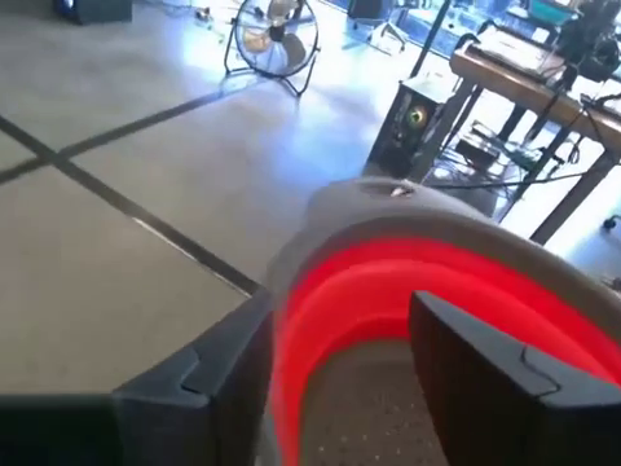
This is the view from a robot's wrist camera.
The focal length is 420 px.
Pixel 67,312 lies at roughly 117cm from the camera.
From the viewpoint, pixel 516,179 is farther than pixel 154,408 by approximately 256cm.
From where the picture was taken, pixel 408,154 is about 225cm away.
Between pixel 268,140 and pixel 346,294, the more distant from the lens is pixel 268,140.
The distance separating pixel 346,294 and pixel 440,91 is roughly 230cm.
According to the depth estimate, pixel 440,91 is 224cm from the camera.
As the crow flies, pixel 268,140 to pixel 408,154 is 75cm.
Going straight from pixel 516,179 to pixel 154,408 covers 289cm.
